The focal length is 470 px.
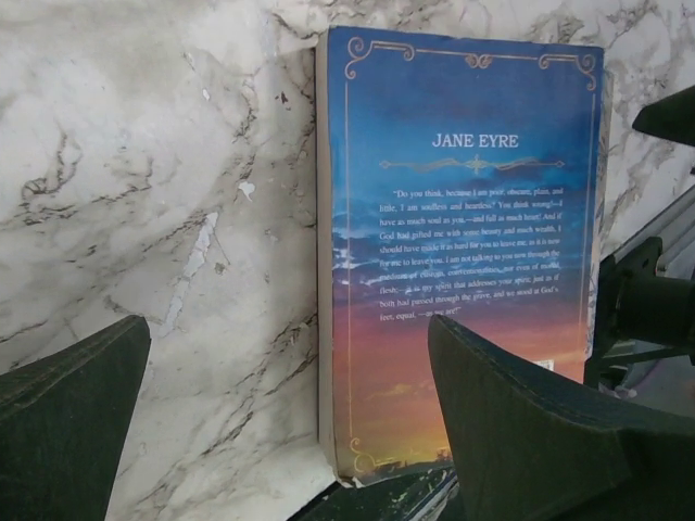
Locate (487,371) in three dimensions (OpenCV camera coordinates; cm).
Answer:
(3.0, 2.4, 10.4)

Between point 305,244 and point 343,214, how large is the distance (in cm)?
3.7

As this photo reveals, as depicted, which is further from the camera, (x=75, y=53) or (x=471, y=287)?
(x=471, y=287)

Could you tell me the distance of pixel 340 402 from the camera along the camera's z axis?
219mm

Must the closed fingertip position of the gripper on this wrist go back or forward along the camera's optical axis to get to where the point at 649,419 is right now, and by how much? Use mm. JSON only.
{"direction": "back", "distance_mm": 76}

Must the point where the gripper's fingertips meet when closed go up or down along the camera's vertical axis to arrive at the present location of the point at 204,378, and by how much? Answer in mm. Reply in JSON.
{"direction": "down", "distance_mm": 33}

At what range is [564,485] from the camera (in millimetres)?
74

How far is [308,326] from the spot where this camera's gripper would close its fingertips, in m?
0.099

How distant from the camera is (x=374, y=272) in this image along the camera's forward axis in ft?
0.715

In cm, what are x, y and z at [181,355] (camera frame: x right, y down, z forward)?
(-7.3, 4.2, 20.2)

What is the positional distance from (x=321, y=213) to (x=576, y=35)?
0.289 meters

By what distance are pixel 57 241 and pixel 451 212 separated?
169 mm

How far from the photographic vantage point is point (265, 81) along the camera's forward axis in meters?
0.213

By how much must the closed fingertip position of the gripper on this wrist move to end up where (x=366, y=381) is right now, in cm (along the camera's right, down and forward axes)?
(2.8, 3.6, 7.5)

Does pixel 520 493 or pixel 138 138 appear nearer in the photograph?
pixel 520 493

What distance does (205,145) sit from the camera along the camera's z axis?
0.199 meters

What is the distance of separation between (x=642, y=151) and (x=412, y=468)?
41.9cm

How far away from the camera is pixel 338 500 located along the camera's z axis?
0.275 metres

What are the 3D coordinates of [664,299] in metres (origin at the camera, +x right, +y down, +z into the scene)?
(0.278, 0.034, 0.434)

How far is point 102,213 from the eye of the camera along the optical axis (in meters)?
0.175

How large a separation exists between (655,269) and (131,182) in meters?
0.536

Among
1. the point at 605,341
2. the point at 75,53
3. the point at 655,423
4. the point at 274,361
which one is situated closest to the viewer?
the point at 655,423

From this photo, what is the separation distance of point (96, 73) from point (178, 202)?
0.057 meters

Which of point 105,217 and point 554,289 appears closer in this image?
point 105,217

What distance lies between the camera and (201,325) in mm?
206

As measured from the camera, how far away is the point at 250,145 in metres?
0.212

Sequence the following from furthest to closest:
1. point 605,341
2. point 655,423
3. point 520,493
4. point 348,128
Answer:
point 605,341 → point 348,128 → point 520,493 → point 655,423
